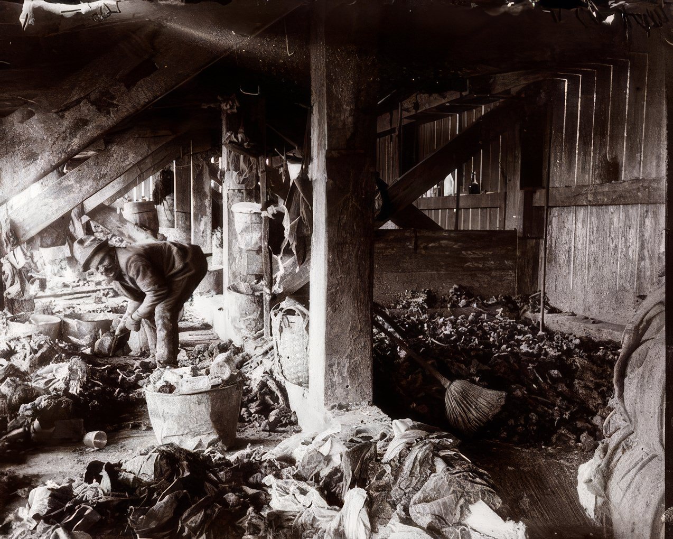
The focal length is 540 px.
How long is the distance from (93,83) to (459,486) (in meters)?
3.25

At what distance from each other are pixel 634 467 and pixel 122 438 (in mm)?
4268

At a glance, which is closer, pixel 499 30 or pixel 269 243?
pixel 499 30

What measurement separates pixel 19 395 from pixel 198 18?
3819mm

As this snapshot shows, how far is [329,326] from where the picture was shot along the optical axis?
12.7ft

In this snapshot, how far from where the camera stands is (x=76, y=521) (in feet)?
9.86

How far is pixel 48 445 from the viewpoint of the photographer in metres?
4.75

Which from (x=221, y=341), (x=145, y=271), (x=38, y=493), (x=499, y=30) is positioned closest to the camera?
(x=38, y=493)

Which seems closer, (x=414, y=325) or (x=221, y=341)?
(x=414, y=325)

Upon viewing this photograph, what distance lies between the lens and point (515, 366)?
5027 mm

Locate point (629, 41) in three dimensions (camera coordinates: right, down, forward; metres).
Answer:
(2.73, -2.12, 5.07)

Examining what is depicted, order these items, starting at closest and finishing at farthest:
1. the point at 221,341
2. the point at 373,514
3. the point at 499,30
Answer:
the point at 373,514 < the point at 499,30 < the point at 221,341

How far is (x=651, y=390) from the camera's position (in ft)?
7.46

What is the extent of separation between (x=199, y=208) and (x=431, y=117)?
4.12m

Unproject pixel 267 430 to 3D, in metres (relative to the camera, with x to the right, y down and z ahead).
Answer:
(-0.63, 1.47, 4.99)

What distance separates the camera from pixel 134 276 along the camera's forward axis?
19.6ft

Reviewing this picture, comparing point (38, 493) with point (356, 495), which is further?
point (38, 493)

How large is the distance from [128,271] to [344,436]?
11.8 ft

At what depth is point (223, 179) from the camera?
310 inches

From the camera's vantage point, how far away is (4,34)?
3287 millimetres

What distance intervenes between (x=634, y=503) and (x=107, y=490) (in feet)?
9.34

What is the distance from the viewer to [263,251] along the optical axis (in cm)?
662

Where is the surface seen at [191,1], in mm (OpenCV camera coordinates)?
(-746, -1377, 2805)
